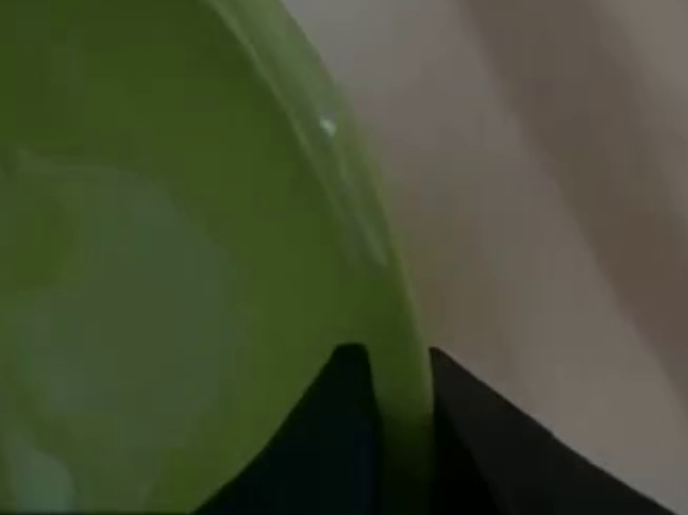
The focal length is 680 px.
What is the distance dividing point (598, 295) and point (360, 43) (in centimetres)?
8.4

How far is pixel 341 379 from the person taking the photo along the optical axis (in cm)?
9.1

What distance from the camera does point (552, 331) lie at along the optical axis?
16.9 centimetres

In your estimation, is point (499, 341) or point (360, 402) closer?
point (360, 402)

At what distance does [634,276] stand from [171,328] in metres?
0.110

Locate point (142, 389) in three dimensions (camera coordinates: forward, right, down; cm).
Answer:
(15.6, -4.7, 3.1)

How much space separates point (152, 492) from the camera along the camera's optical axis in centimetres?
15.4

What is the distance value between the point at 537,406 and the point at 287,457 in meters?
0.117

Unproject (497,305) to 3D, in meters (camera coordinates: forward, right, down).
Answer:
(0.170, 0.038, 0.012)

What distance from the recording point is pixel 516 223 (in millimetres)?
167

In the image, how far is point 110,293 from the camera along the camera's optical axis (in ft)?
0.513

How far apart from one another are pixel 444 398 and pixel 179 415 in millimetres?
87

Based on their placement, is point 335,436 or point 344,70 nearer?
point 335,436

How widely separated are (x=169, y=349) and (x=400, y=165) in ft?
0.232

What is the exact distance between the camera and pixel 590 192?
0.540 feet

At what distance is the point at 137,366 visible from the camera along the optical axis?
0.156 meters

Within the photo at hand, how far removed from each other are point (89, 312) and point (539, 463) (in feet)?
0.392

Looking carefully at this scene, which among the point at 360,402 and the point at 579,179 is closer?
the point at 360,402

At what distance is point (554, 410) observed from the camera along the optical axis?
17.1cm

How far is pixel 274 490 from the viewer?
6.2 cm

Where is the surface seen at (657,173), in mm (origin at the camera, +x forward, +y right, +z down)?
(163, 74, -20)
